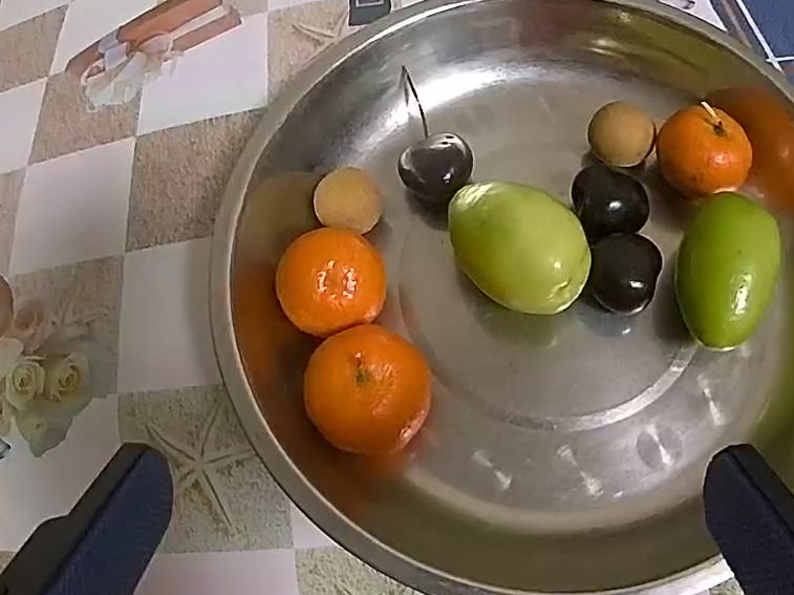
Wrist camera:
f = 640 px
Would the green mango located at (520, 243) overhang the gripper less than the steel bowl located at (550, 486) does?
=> yes
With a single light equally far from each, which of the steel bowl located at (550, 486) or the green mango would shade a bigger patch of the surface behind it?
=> the steel bowl
